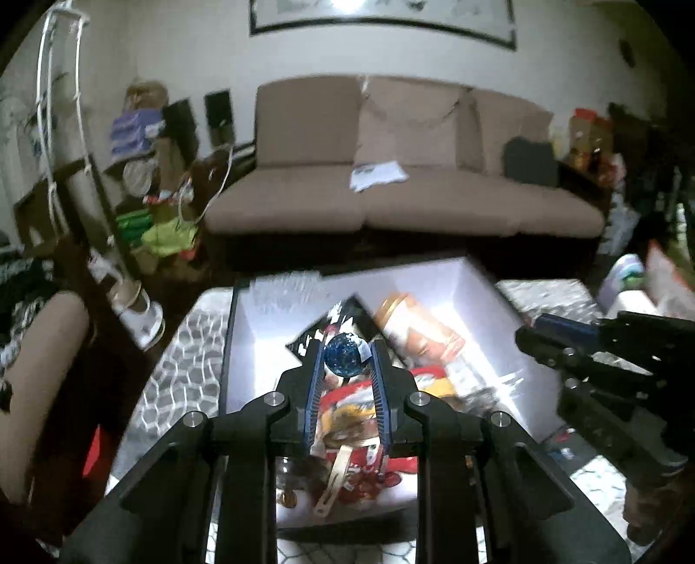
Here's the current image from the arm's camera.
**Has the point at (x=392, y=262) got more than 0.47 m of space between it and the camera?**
Nope.

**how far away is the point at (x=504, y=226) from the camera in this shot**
Roughly 0.885 m.

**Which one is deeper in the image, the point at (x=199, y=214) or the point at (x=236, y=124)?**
The point at (x=236, y=124).

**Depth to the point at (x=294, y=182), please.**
Roughly 1.087 m.

